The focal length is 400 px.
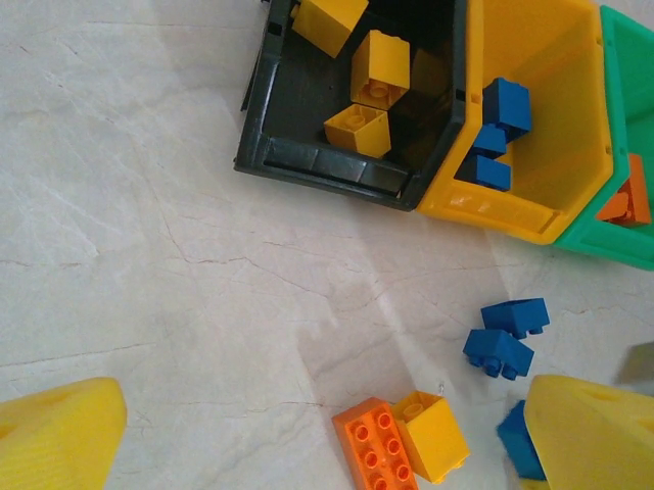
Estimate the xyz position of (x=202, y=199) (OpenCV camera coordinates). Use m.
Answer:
(-0.074, -0.029, 0.250)

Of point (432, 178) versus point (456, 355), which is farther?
point (456, 355)

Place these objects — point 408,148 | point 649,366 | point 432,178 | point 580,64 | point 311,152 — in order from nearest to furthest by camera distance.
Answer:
1. point 311,152
2. point 432,178
3. point 408,148
4. point 580,64
5. point 649,366

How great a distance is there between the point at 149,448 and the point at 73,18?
0.258 meters

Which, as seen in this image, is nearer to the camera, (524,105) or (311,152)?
(311,152)

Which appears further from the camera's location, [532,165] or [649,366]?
[649,366]

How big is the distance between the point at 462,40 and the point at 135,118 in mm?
206

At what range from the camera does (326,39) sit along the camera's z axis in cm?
28.7

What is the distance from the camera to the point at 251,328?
245 mm

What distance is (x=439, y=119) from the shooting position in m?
0.240

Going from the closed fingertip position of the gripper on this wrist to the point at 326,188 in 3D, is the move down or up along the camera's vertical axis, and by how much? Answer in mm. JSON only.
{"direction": "up", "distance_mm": 71}

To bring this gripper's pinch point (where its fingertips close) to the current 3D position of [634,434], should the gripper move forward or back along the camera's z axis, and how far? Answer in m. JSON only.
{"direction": "back", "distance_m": 0.030}

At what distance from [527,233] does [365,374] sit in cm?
15.7

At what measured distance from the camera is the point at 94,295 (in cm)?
21.9

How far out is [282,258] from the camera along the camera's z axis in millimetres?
260

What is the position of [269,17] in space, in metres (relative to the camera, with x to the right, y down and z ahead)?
(-0.026, -0.115, 0.200)

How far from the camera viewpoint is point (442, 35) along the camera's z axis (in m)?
0.257

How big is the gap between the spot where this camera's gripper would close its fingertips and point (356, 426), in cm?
15.7

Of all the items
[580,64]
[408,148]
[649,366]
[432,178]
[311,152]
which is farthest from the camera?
[649,366]

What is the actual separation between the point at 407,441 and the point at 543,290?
18.1cm

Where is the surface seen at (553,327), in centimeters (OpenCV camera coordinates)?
(19.1, 6.7, 32.7)

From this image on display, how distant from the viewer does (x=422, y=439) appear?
0.235 metres

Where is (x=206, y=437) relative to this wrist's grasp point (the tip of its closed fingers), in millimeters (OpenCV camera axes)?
(-65, 73, 132)

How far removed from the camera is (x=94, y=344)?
215 mm

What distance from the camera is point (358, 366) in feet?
0.863

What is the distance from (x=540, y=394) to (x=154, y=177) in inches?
8.94

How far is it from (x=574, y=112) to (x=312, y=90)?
0.197 meters
